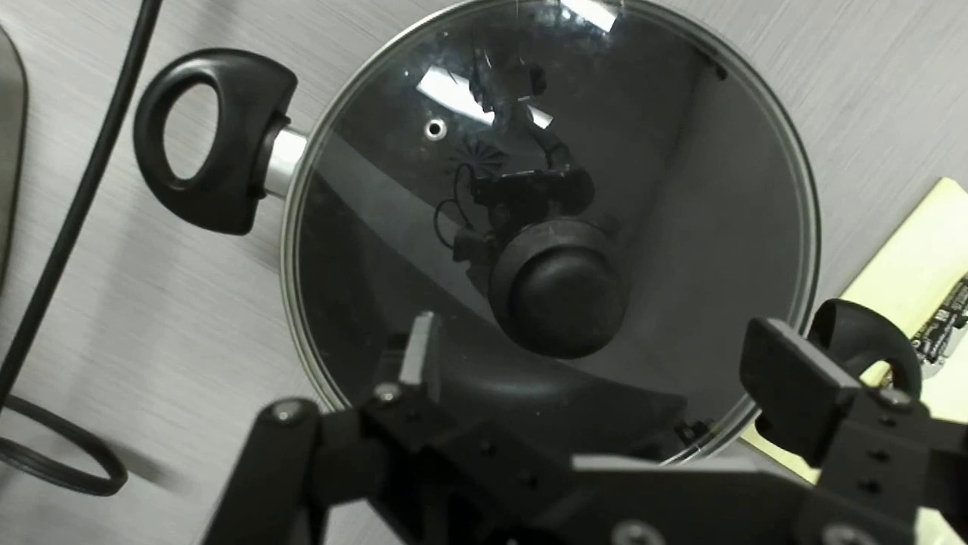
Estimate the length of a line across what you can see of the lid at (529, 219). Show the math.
Physical size ≈ 24.2 cm
Opposite edges: (290, 197), (818, 246)
Size in the image = sqrt((818 - 290)^2 + (246 - 197)^2) = 530 px
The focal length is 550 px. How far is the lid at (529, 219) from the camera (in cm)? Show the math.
Depth = focal length * physical size / size in the image = 550 * 24.2 / 530 = 25.1 cm
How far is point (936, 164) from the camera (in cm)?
36.0
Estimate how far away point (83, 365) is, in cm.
37.9
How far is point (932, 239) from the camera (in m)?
0.368
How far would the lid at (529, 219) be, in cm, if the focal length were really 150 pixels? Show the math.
Depth = focal length * physical size / size in the image = 150 * 24.2 / 530 = 6.8 cm
